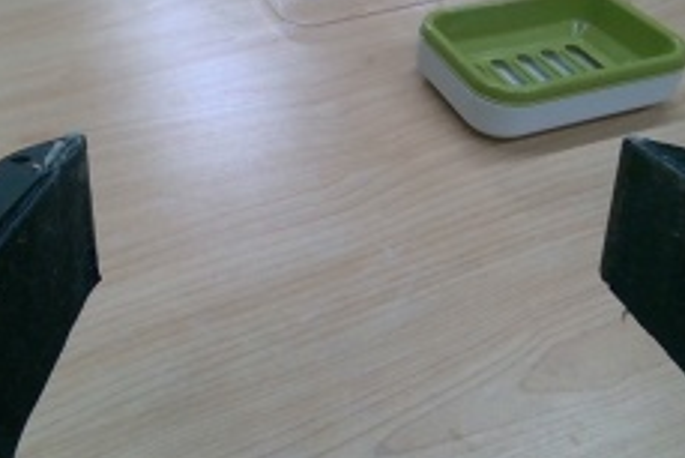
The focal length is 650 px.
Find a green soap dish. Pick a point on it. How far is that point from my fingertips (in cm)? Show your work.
Where the fingertips would meet: at (343, 198), depth ≈ 11.2 cm
Green soap dish: at (542, 61), depth ≈ 38.8 cm
Forward = object depth − fingertip depth = 38.8 − 11.2 = 27.6 cm
Right of the fingertips ≈ 14.6 cm
Down from the fingertips ≈ -6.6 cm
Total distance = √(forward² + right² + down²) = √(27.6² + 14.6² + (-6.6)²) = 31.9 cm
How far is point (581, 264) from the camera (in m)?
0.280
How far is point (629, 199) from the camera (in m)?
0.097
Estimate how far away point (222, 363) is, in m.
0.248
